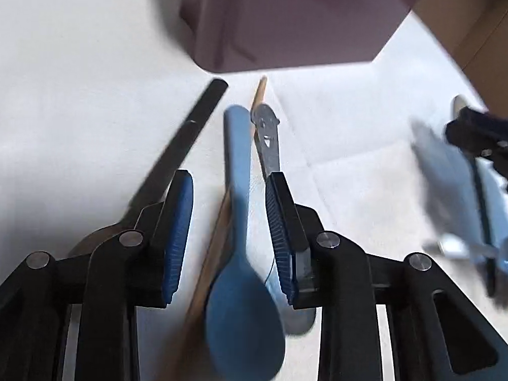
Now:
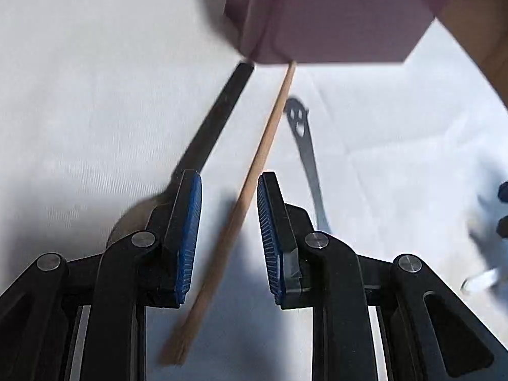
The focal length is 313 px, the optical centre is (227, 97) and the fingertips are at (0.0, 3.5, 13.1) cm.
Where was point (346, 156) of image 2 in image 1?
[309, 169]
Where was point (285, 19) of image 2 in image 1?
[241, 24]
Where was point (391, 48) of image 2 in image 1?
[358, 48]
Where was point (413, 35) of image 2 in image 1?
[383, 33]
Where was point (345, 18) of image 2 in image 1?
[308, 20]
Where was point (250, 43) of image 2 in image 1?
[205, 52]
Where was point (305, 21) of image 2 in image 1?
[263, 26]
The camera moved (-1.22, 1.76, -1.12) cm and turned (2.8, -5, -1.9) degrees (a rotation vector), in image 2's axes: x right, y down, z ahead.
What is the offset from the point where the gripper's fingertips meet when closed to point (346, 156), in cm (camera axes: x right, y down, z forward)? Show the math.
Same point in image 1: (309, 169)
Lens distortion: small
With the camera's turn undone = (309, 169) rotated by (-2.8, 5, 1.9) degrees = (337, 191)
Shift in y = 191 - 156 = 35 px
Pixels from centre = 191 - 97 = 94 px
Depth = (focal length * move down - pixels from centre * move ahead) / shift = (313 * 1.76 - 94 * (-1.12)) / 35 = (550.88 - (-105.28)) / 35 = 656.16 / 35 = 18.7 cm
Right of the camera: about 7.6 cm
Down from the camera: about 3.7 cm
Offset = (right, down, depth) - fingertips = (7.6, 3.7, 18.7) - (0.0, 3.5, 13.1) = (7.6, 0.2, 5.6) cm
Between the fingers? no
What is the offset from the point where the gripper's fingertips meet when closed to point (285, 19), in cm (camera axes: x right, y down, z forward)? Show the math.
Same point in image 1: (241, 24)
Lens distortion: too large to triangulate
Estimated depth: about 19.6 cm
Right of the camera: about 3.8 cm
Down from the camera: about -5.1 cm
Offset = (right, down, depth) - fingertips = (3.8, -5.1, 19.6) - (0.0, 3.5, 13.1) = (3.8, -8.6, 6.5) cm
Between the fingers? no
